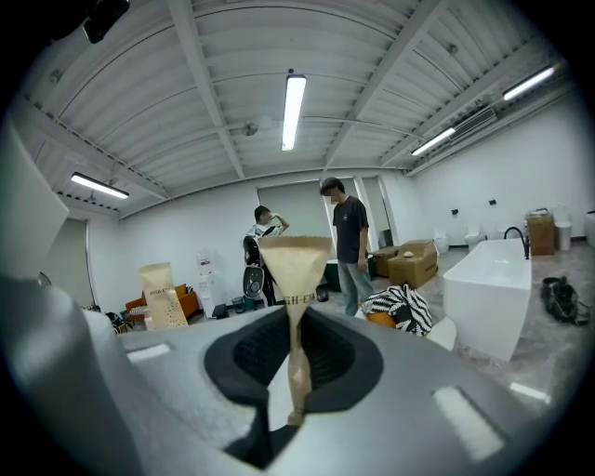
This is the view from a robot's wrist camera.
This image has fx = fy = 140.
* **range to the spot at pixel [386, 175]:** 361 cm.
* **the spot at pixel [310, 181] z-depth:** 342 cm.
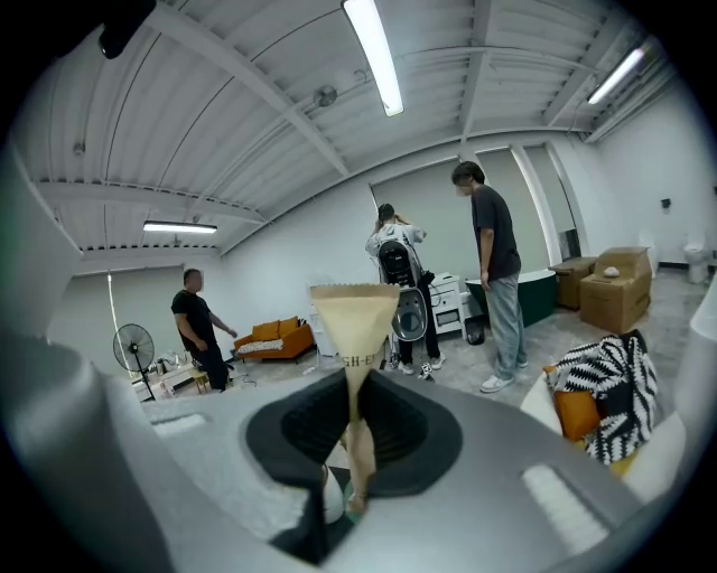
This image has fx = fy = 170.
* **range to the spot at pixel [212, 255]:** 355 cm.
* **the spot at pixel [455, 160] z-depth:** 218 cm.
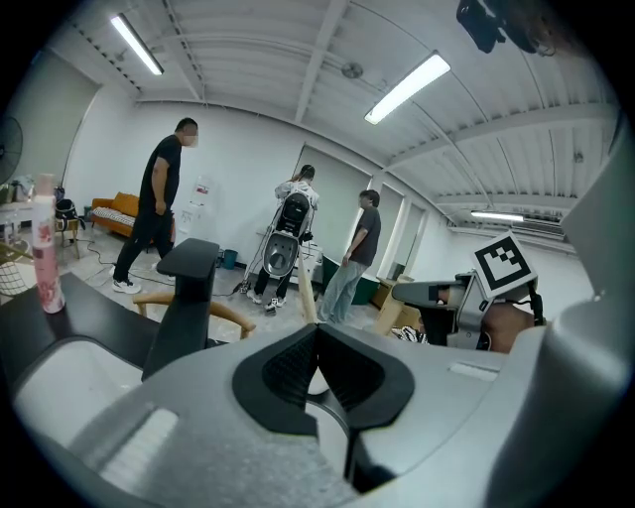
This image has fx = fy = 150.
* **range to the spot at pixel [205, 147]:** 197 cm.
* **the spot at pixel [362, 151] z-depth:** 249 cm.
